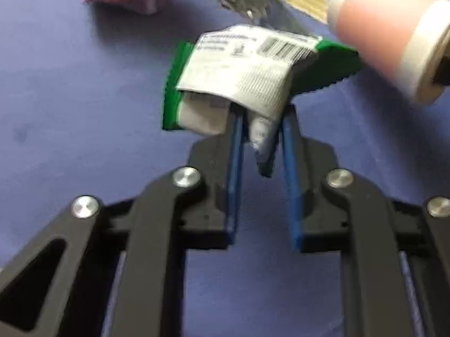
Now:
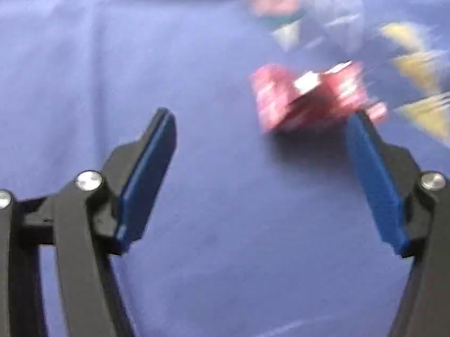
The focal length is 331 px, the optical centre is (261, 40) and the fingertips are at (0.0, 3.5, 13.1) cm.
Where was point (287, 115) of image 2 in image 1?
out of view
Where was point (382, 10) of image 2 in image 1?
out of view
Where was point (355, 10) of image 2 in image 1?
out of view
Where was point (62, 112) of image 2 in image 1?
out of view
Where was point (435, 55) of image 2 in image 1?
out of view
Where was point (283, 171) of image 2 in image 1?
[107, 47]
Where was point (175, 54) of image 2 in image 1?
out of view
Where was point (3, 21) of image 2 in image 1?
out of view
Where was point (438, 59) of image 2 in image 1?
out of view
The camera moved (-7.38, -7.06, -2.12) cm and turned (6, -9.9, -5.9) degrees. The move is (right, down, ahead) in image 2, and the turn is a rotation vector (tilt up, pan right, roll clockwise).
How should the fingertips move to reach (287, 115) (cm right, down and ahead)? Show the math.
Match in image 1: out of view, so can't triangulate
Depth by eye ≈ 21.5 cm
Right of the camera = (x − centre x) × depth ÷ focal length = (287 − 261) × 21.5 ÷ 331 = 1.7 cm
Down from the camera = (y − centre y) × depth ÷ focal length = (115 − 40) × 21.5 ÷ 331 = 4.9 cm
Offset = (right, down, depth) − fingertips = (1.7, 4.9, 21.5) − (0.0, 3.5, 13.1) = (1.7, 1.4, 8.4) cm
Between the fingers? no
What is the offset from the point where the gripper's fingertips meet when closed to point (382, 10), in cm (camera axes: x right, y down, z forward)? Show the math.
Match in image 1: out of view, so can't triangulate
Depth by eye ≈ 32.3 cm
Right of the camera ≈ 12.5 cm
Down from the camera ≈ -3.1 cm
Offset = (right, down, depth) − fingertips = (12.5, -3.1, 32.3) − (0.0, 3.5, 13.1) = (12.5, -6.6, 19.2) cm
Between the fingers? no
